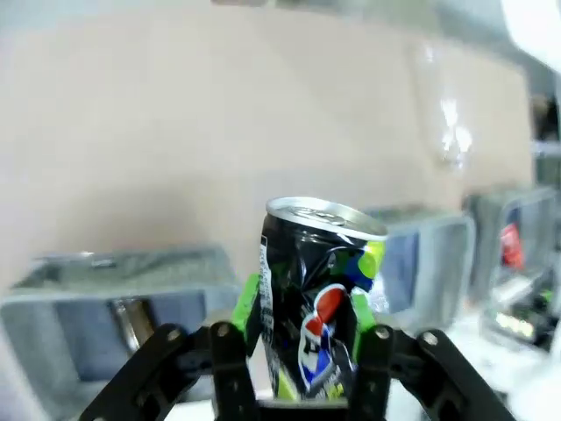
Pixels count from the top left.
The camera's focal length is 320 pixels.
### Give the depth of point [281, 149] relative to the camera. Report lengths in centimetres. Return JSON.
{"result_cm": 42.5}

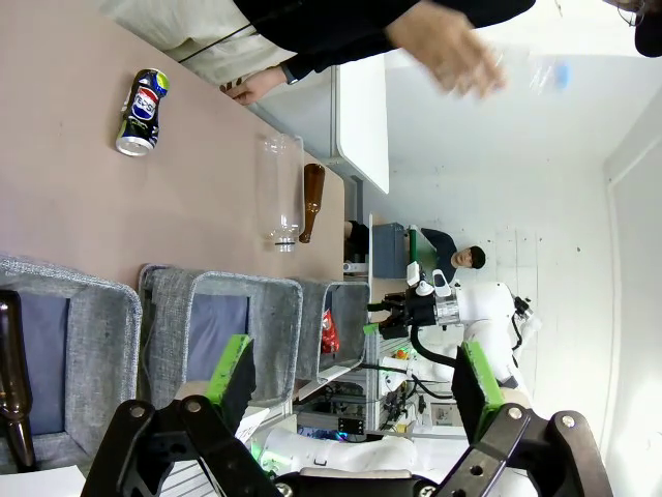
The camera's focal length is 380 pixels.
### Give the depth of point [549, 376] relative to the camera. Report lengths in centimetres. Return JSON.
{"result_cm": 274.8}

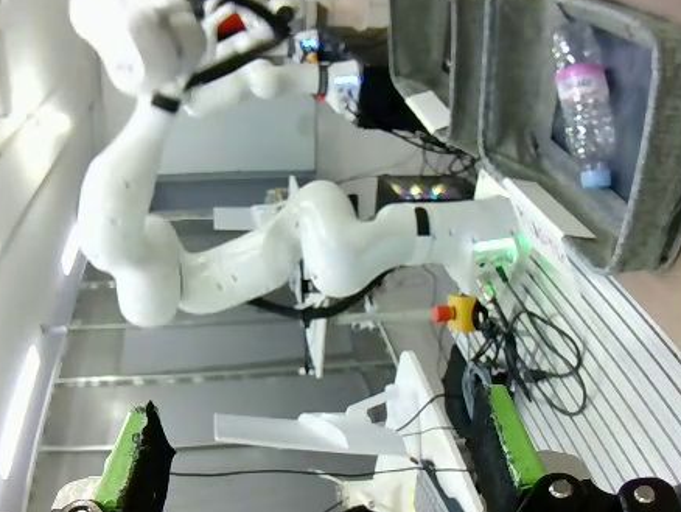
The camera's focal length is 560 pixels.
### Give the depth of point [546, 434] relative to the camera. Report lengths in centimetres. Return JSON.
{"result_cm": 91.0}

